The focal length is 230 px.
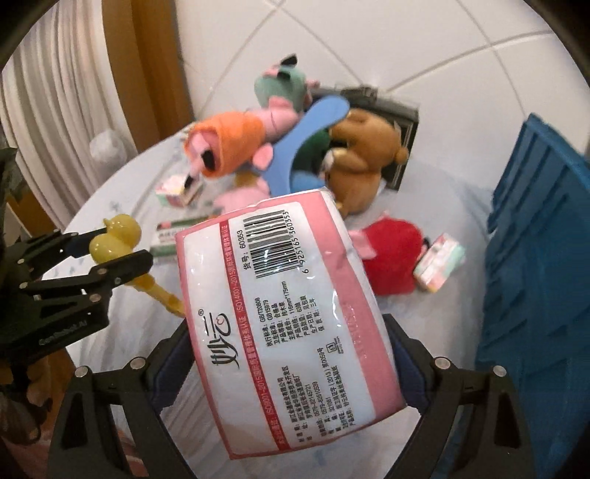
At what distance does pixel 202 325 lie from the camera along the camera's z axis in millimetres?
90

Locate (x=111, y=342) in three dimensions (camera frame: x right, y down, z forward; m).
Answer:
(-0.309, 0.158, 0.275)

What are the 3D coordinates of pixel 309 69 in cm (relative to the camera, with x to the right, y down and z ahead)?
(5.3, -54.0, 51.4)

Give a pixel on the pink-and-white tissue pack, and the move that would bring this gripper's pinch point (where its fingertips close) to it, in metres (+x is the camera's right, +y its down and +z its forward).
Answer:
(288, 313), offset (-0.002, -0.011, -0.038)

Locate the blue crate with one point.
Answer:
(535, 258)

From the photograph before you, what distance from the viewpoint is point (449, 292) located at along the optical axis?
1.052 ft

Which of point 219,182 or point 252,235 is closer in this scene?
point 252,235

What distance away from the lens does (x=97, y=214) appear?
0.452 meters

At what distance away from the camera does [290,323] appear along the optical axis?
0.294ft

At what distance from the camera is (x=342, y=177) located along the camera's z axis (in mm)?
348

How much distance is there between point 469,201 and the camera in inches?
18.72

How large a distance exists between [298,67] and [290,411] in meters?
0.763

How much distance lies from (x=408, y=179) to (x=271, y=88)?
40.4 cm

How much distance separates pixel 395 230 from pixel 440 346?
0.652 ft

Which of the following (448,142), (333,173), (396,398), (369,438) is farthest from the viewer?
(448,142)

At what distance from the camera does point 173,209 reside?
44.4cm

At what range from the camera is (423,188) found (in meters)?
0.496

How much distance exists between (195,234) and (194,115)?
100.9 cm

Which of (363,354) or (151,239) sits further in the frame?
(151,239)
